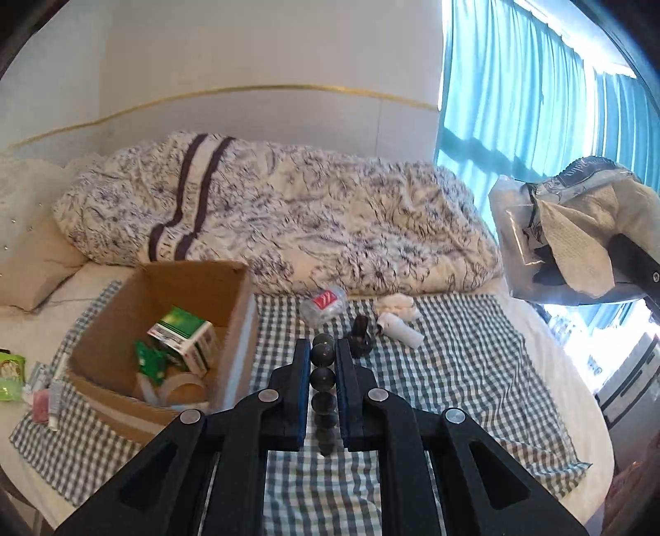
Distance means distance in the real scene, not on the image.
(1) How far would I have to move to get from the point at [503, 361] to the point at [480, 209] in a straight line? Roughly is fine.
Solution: Looks like 1.35 m.
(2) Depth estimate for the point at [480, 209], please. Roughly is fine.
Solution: It's 1.38 m away.
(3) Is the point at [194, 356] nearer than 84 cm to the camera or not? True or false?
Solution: True.
